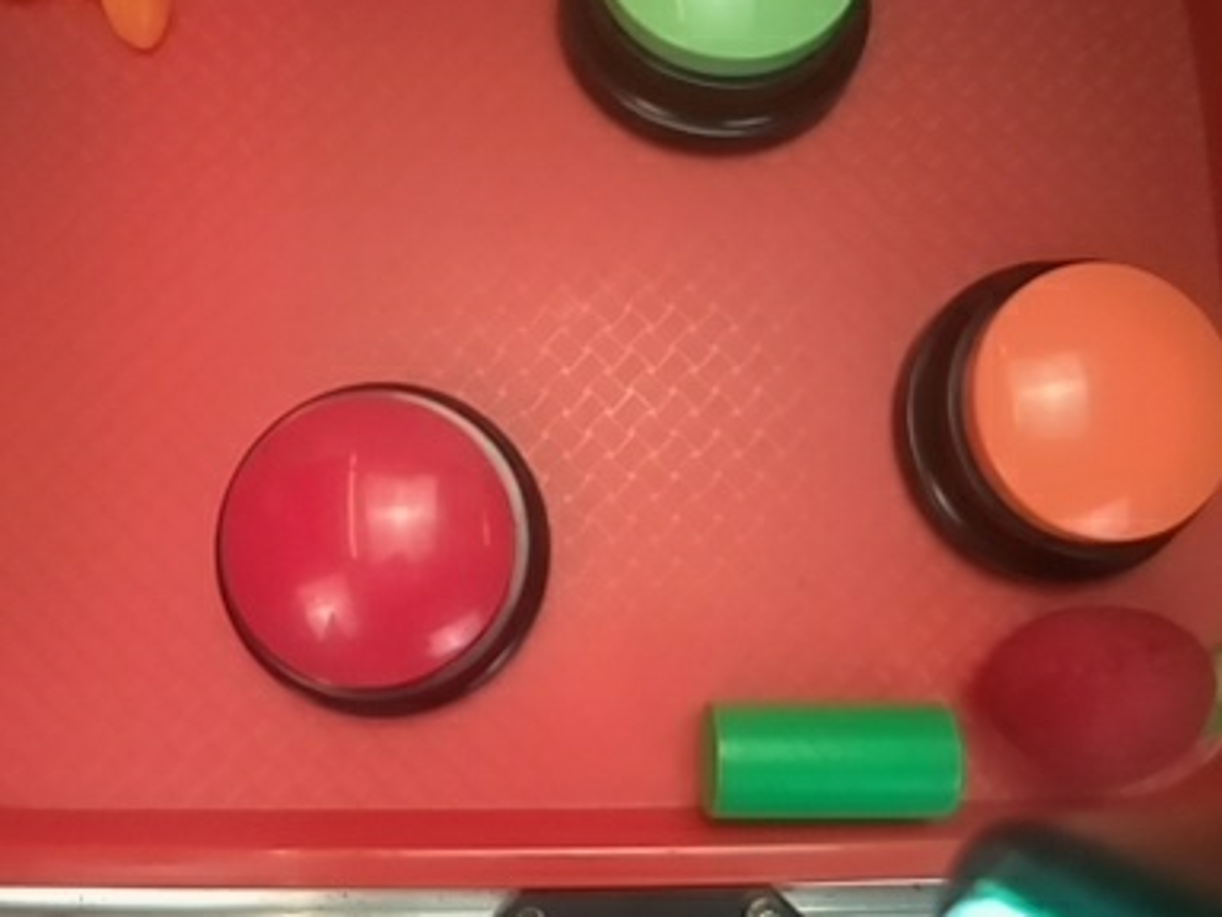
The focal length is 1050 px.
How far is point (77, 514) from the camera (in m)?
0.280
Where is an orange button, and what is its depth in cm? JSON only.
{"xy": [1096, 405], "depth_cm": 25.3}
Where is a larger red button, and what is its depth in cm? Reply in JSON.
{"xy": [364, 539], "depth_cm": 24.7}
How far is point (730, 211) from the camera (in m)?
0.289
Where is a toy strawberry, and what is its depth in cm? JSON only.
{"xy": [1102, 695], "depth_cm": 25.9}
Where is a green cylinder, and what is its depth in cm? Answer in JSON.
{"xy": [832, 759], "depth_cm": 26.2}
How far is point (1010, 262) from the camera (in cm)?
29.1
